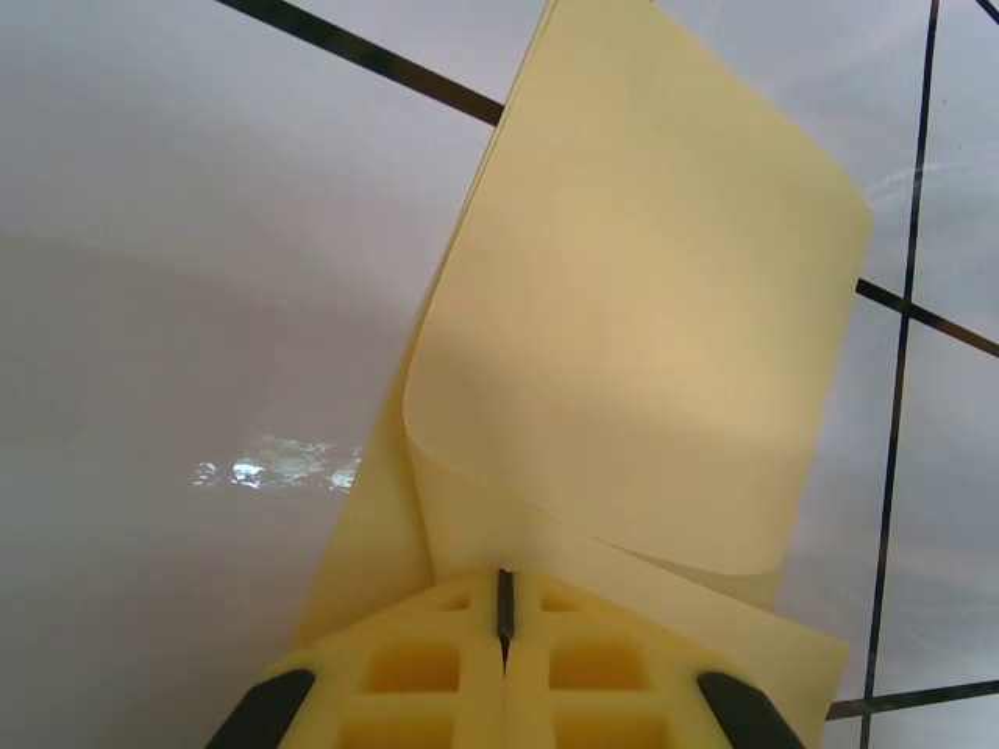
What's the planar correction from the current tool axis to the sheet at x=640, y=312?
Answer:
Right by 0.024 meters, then up by 0.033 meters
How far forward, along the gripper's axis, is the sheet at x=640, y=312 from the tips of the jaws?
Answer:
0.037 meters
